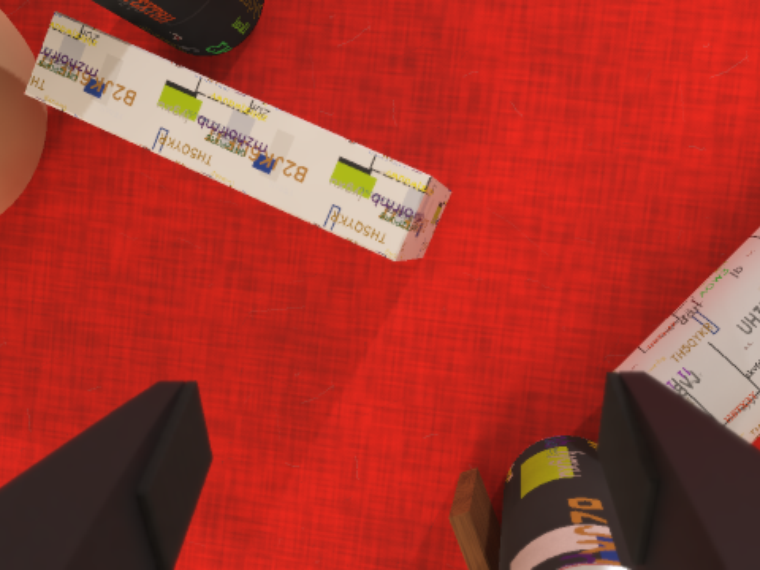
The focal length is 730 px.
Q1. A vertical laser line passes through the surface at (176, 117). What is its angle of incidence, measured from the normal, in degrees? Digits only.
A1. 0

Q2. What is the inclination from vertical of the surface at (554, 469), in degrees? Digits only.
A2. 0

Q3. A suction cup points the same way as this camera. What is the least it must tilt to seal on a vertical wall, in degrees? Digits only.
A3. 79

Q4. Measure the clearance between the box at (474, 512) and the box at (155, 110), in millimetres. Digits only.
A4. 93

